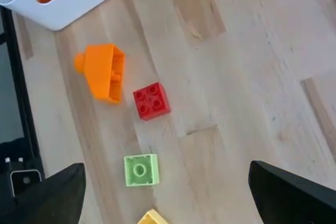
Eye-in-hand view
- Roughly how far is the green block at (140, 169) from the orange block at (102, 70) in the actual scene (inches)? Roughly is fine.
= 5
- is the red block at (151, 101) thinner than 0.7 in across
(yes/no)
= no
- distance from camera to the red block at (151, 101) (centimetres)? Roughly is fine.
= 28
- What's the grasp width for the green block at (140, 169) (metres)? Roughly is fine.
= 0.04
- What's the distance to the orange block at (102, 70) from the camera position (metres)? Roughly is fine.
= 0.29
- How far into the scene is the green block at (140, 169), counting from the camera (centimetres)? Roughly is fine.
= 27
